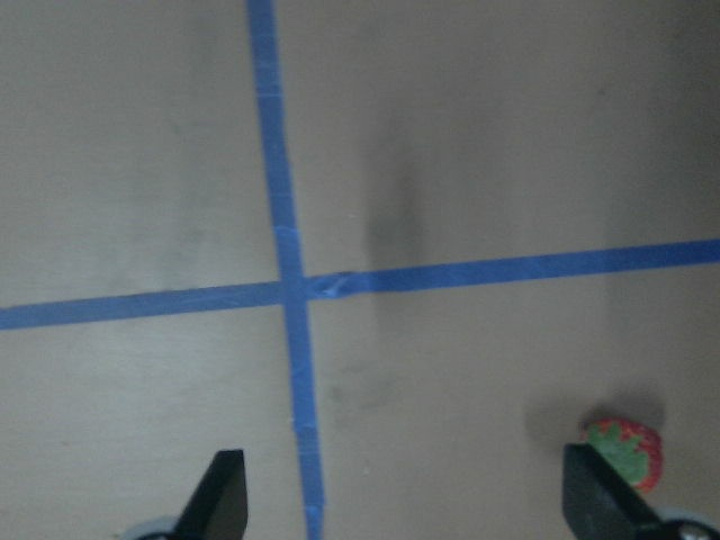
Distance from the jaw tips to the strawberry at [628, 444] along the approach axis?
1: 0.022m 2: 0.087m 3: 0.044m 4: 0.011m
3
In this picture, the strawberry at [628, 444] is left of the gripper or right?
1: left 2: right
2
